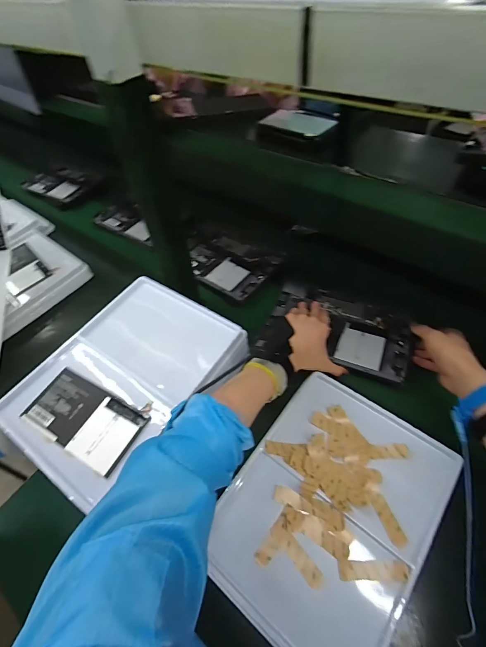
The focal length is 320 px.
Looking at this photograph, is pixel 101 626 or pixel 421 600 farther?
pixel 421 600

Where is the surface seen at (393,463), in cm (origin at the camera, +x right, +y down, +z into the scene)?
(22.9, 21.5, 48.8)

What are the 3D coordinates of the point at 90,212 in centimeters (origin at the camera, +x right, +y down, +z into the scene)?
(-44.1, -32.2, 92.4)

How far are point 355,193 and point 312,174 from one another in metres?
0.16

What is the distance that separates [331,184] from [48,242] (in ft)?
2.81

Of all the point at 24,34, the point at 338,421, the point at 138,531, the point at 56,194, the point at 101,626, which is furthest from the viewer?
the point at 56,194

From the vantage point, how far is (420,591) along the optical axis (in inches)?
15.34

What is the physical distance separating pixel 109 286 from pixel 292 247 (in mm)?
457

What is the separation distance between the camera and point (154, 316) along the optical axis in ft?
1.87

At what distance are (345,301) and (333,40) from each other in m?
0.45

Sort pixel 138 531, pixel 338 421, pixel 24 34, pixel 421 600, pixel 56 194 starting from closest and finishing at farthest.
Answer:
1. pixel 138 531
2. pixel 421 600
3. pixel 338 421
4. pixel 24 34
5. pixel 56 194

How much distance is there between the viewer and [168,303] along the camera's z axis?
0.58 m

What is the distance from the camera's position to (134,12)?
334 millimetres

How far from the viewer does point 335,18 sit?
235 millimetres

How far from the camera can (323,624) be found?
373 mm

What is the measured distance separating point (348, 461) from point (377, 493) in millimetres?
52

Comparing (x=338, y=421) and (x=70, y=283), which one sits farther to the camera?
(x=70, y=283)

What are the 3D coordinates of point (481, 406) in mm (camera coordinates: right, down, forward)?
(294, 103, 395)

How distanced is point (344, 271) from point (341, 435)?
1.184 ft

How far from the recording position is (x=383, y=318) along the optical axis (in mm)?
613

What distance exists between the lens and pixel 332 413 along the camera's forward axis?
0.52 metres

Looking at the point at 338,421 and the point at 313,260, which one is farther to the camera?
the point at 313,260

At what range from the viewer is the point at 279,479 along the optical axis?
0.46 m
